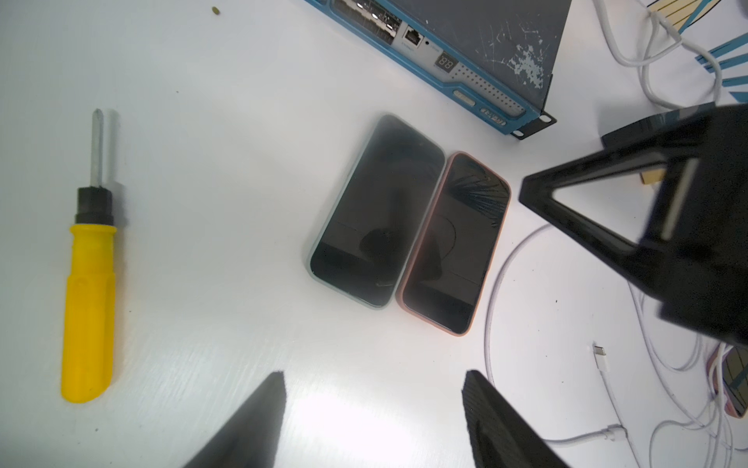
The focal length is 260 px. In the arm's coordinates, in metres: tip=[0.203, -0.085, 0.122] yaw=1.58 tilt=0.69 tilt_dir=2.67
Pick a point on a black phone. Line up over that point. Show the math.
Black phone: pixel (359, 256)
Where the gripper would land: (320, 323)
Gap right in the image ≈ 0.027 m
Gap up in the image ≈ 0.048 m
Image right, in the arm's axes = (cos(yaw), sin(yaw)) = (cos(1.58), sin(1.58)) = (-0.009, 1.000)
Image up, in the arm's axes = (-sin(yaw), cos(yaw)) = (-1.000, -0.009)
Move = gap right × image right + gap up × image up = 0.027 × (-0.009, 1.000) + 0.048 × (-1.000, -0.009) = (-0.048, 0.027) m
Target = tip + move = (0.203, -0.085) + (-0.048, 0.027) = (0.155, -0.058) m
Length of the move = √((-0.048)² + 0.027²) = 0.055 m
Lined up already (within 0.02 m)? 0.055 ≥ 0.02, so no
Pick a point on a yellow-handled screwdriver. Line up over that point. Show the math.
Yellow-handled screwdriver: pixel (89, 299)
Where the gripper would land: (320, 323)
Gap right in the image ≈ -0.133 m
Gap up in the image ≈ 0.023 m
Image right, in the arm's axes = (cos(yaw), sin(yaw)) = (cos(1.58), sin(1.58)) = (-0.009, 1.000)
Image up, in the arm's axes = (-sin(yaw), cos(yaw)) = (-1.000, -0.009)
Move = gap right × image right + gap up × image up = -0.133 × (-0.009, 1.000) + 0.023 × (-1.000, -0.009) = (-0.022, -0.133) m
Target = tip + move = (0.203, -0.085) + (-0.022, -0.133) = (0.181, -0.218) m
Length of the move = √((-0.022)² + (-0.133)²) = 0.135 m
Lined up already (within 0.02 m)? 0.135 ≥ 0.02, so no
